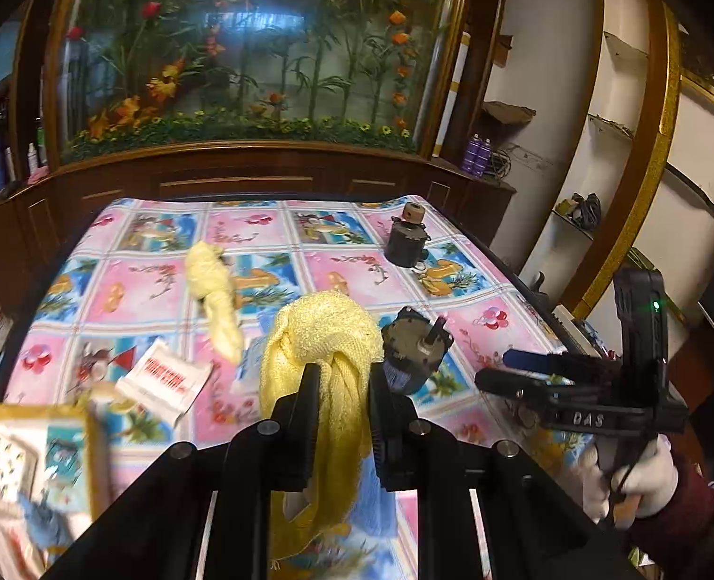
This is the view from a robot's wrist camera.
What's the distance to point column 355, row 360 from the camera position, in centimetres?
Around 13.0 centimetres.
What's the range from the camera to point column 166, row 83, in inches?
Around 28.7 inches.
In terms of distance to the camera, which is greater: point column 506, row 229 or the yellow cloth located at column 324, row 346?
Point column 506, row 229.
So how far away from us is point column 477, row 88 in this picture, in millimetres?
Around 1174 millimetres.
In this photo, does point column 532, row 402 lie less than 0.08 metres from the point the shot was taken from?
No.
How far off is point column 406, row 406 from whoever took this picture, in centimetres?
Around 9.1 centimetres.
